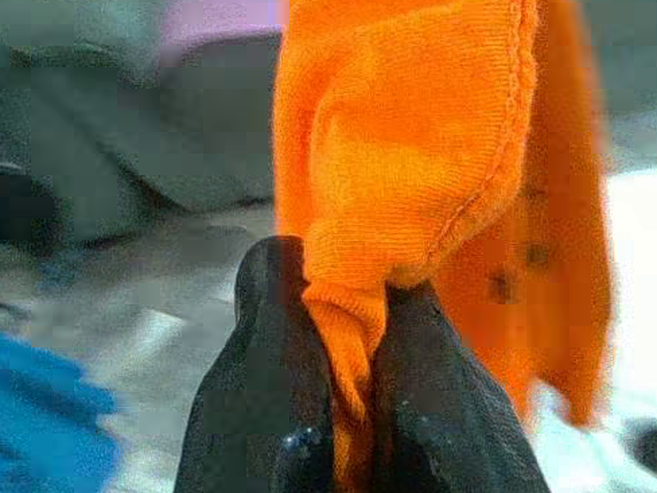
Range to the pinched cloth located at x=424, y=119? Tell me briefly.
That's 72 millimetres.
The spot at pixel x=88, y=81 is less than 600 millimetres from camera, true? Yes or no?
No.
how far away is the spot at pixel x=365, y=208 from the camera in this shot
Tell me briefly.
Around 68 millimetres.
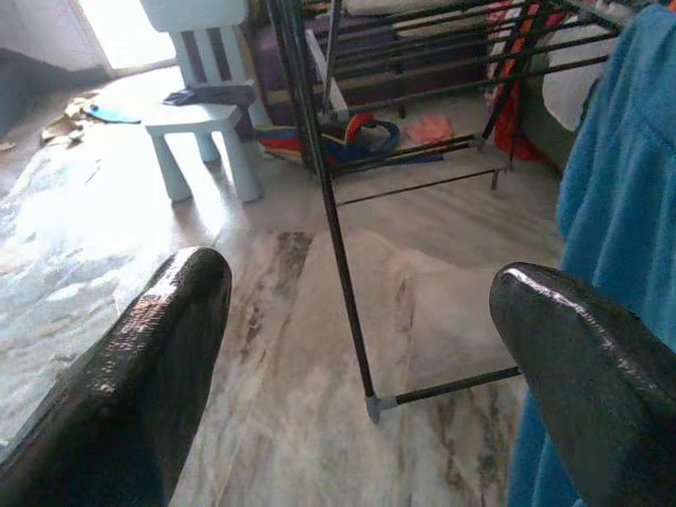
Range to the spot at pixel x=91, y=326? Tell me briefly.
That's 1035 millimetres.
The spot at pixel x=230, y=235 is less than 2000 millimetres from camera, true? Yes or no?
Yes.
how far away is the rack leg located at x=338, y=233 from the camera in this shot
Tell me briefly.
Around 625 millimetres.
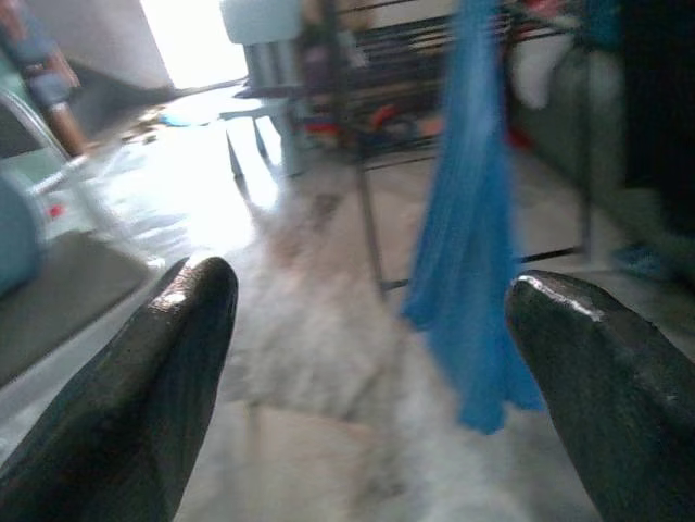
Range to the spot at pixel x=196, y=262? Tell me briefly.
That's 89 millimetres.
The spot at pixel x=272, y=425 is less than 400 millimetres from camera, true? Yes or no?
No.
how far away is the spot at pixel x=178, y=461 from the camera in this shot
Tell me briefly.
Around 69 millimetres.
